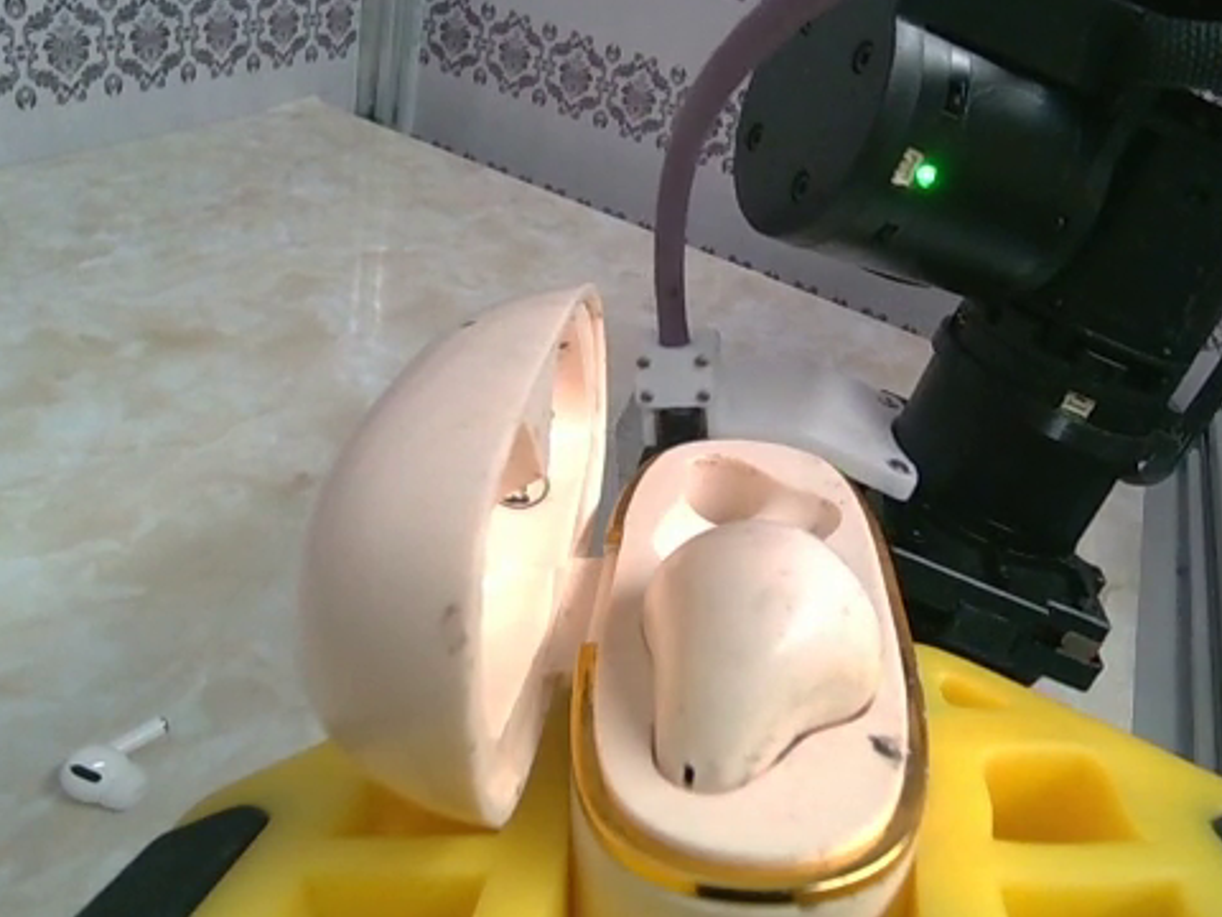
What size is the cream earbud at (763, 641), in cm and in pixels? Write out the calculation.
Actual span ≈ 1.5 cm
Edge pixels: (753, 520), (773, 763)
Span in the image = √((773 - 753)² + (763 - 520)²) = 244 px
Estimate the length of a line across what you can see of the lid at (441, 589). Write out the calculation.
Actual span ≈ 3.5 cm
Edge pixels: (401, 793), (498, 306)
Span in the image = √((498 - 401)² + (793 - 306)²) = 497 px
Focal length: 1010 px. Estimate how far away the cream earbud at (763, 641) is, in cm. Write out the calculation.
Depth = focal length · actual span / span in the image = 1010 · 1.5 / 244 = 6.2 cm
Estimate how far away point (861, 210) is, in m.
0.19
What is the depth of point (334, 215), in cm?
66.2
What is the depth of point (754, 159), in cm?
21.4
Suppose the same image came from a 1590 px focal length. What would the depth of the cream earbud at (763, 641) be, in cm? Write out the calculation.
Depth = focal length · actual span / span in the image = 1590 · 1.5 / 244 = 9.8 cm
